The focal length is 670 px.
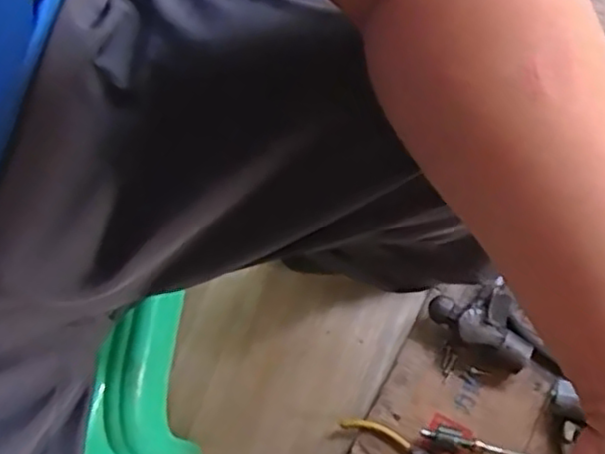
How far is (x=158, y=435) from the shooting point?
607 mm

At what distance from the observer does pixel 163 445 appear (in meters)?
0.63

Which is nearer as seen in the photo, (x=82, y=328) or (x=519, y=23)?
(x=519, y=23)

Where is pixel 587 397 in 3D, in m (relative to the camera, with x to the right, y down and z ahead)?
(0.105, 0.063, 0.239)

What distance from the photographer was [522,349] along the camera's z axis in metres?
0.71

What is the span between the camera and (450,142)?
0.27 m

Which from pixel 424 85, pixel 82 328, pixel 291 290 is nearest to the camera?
pixel 424 85

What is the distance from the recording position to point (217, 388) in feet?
2.51

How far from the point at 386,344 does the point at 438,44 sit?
0.53 m

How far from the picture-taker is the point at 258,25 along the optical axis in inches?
15.87

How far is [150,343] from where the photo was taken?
572 mm

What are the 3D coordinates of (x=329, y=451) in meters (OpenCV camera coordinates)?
(0.030, 0.248, 0.730)

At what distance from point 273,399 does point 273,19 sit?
472mm

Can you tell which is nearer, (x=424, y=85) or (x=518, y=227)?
(x=518, y=227)

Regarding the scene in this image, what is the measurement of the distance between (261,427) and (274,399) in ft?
0.11

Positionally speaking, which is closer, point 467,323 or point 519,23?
point 519,23

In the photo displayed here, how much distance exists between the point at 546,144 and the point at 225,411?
588mm

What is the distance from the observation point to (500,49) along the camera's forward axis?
26.2 cm

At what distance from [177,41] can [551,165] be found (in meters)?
0.26

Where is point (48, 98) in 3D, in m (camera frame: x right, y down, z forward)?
(-0.146, -0.074, 0.405)

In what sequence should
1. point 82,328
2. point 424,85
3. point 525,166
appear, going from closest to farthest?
point 525,166, point 424,85, point 82,328

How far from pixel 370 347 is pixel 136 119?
0.43 m

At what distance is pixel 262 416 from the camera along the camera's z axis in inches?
29.39
